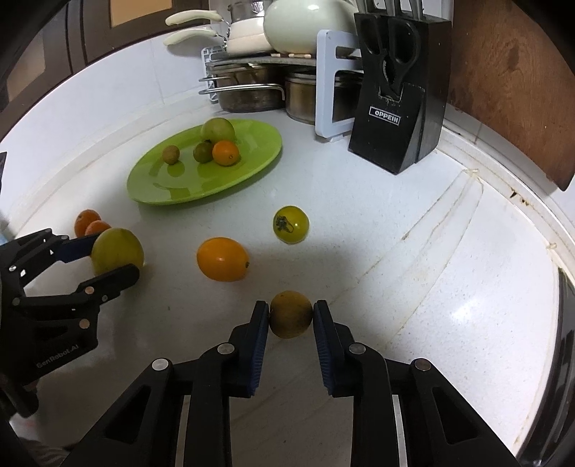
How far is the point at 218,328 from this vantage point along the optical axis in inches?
5.52

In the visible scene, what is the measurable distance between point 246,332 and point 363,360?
0.05 metres

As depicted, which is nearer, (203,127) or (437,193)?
(437,193)

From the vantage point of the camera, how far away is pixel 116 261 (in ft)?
0.42

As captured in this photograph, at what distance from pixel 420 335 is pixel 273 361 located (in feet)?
0.34

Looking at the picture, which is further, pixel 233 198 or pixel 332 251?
pixel 233 198

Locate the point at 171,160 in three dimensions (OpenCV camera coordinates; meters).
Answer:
(-0.168, -0.122, 0.263)

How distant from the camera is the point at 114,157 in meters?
0.34

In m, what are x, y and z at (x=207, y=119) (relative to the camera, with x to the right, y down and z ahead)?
(-0.184, -0.282, 0.405)

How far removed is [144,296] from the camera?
6.04 inches

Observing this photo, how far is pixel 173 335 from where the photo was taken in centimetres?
13.5

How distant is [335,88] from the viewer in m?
0.26

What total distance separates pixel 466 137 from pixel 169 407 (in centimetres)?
47.7

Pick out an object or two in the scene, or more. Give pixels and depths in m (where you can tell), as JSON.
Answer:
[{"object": "wooden board", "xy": [503, 83]}, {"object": "small brownish-yellow fruit", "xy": [291, 315], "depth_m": 0.109}]

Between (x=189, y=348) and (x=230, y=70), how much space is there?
0.45 meters

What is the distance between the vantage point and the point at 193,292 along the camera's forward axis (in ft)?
0.51

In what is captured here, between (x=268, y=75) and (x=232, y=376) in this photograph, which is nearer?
(x=232, y=376)

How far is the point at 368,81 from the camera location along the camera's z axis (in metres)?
0.20
